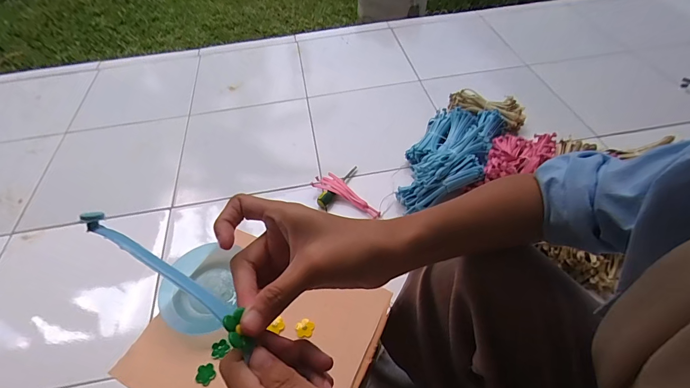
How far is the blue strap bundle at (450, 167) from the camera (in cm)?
93.2
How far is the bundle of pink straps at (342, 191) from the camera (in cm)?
90.9
